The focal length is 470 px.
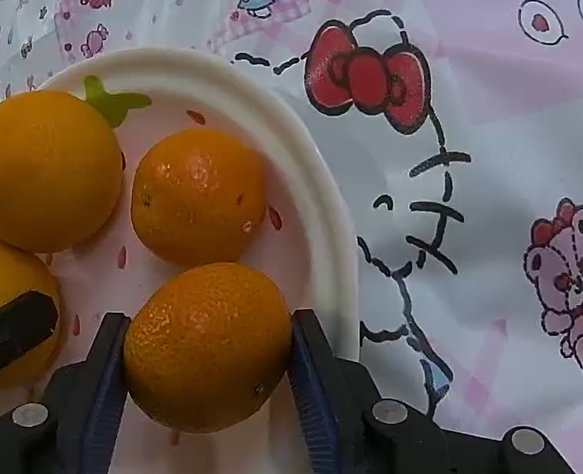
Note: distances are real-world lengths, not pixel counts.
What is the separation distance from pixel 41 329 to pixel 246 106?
106 millimetres

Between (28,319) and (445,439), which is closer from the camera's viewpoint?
(445,439)

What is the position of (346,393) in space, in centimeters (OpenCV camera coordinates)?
(1.1, 3.0, 8.8)

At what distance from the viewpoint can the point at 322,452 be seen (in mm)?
80

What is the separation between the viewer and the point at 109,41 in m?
0.18

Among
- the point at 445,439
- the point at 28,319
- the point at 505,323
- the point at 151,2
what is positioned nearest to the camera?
the point at 445,439

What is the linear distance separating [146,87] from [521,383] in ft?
0.53

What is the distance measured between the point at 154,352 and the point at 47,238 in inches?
3.35

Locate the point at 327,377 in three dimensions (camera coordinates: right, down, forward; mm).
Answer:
(8, 28, 92)

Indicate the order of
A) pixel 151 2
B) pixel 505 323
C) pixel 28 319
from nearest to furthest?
pixel 505 323, pixel 28 319, pixel 151 2

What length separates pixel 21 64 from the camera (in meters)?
0.19

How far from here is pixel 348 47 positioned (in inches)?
5.58

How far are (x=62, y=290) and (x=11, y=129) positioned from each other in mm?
75

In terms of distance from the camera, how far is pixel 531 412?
119 mm

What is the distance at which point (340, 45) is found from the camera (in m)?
0.14

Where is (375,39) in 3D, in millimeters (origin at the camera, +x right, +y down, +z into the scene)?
(28, -60, 137)

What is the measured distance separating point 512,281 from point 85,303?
0.516ft

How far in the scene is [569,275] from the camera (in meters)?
0.12

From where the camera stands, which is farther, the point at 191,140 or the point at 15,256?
the point at 15,256

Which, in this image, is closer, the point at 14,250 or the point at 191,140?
the point at 191,140

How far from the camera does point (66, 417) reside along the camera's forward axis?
7.3 cm

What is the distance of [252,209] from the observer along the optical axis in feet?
0.45

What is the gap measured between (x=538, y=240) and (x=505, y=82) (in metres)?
0.04
